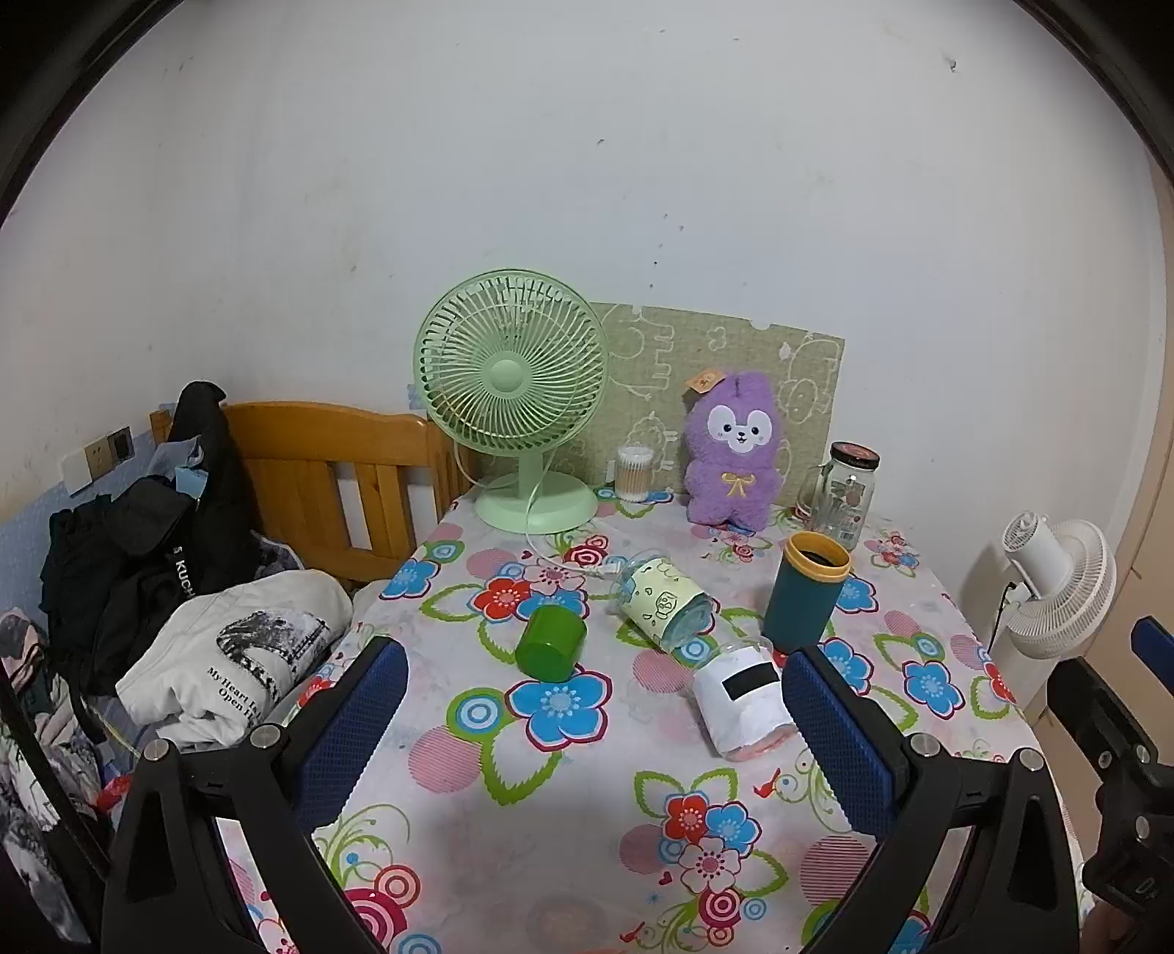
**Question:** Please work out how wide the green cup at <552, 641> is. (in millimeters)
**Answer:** 49 mm

